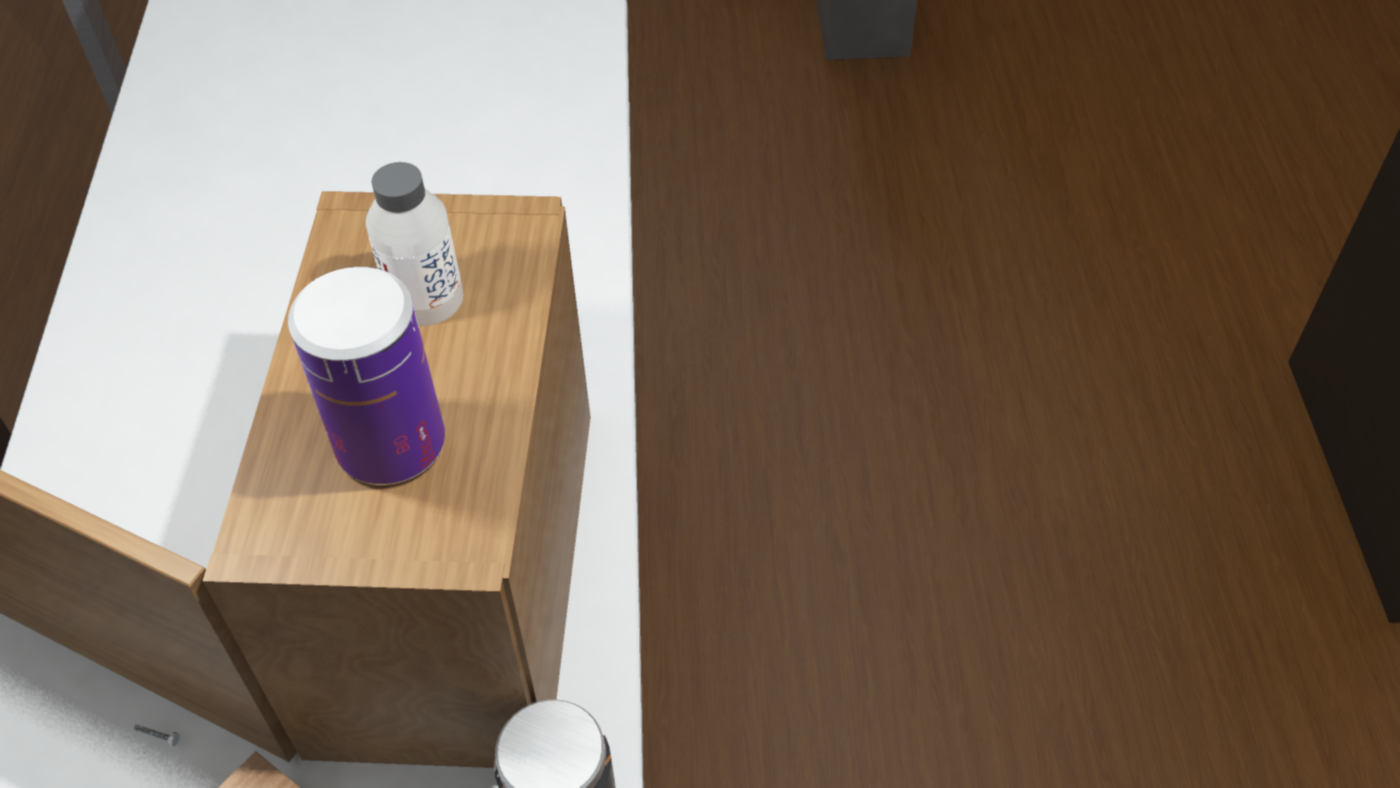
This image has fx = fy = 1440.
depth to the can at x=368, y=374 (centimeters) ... 76
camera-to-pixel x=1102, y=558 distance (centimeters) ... 215
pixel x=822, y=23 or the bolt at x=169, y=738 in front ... bolt at x=169, y=738
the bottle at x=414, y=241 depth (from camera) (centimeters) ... 86
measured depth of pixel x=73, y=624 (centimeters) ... 99
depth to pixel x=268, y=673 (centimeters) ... 89
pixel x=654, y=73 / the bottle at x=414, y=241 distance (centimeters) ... 207
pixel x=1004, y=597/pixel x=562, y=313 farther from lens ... pixel x=1004, y=597
